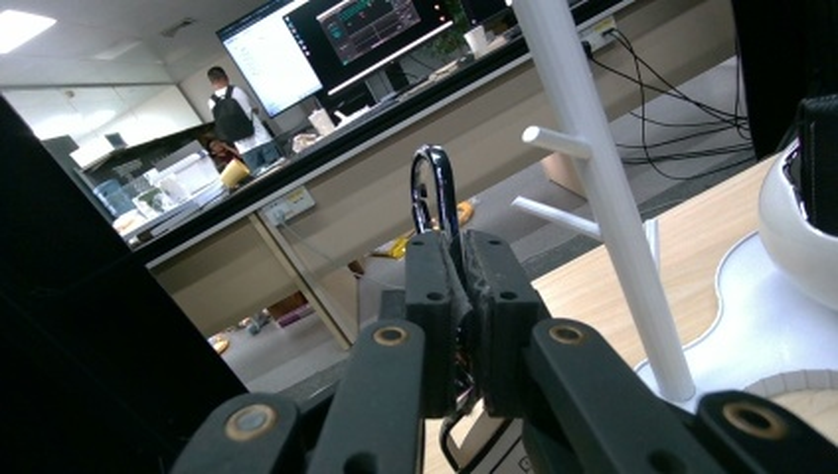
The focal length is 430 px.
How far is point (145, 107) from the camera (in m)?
4.948
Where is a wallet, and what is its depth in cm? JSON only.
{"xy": [811, 119], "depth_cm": 22.9}
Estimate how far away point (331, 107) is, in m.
2.214
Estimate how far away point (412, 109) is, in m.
1.411
